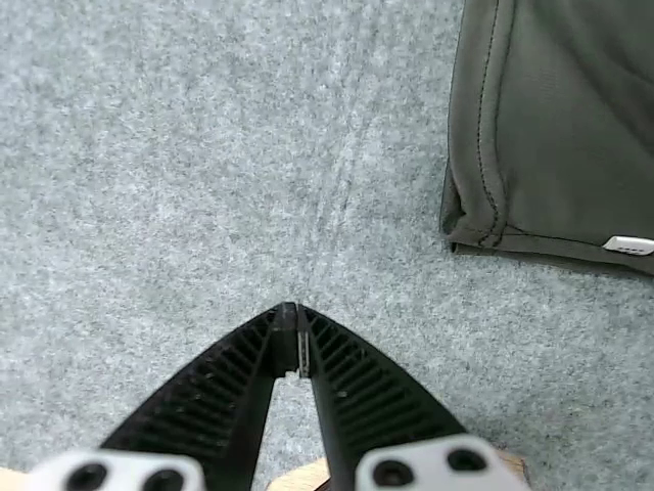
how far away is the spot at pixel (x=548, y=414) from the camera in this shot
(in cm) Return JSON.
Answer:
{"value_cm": 21.4}
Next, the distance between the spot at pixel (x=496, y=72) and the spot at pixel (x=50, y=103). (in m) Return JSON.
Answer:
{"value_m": 0.183}
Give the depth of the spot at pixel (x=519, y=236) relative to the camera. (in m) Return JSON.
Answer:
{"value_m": 0.195}
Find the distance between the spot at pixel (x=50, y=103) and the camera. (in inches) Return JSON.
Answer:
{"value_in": 7.8}
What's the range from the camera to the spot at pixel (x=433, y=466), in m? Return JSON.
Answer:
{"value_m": 0.072}
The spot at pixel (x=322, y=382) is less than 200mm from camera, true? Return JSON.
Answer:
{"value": true}
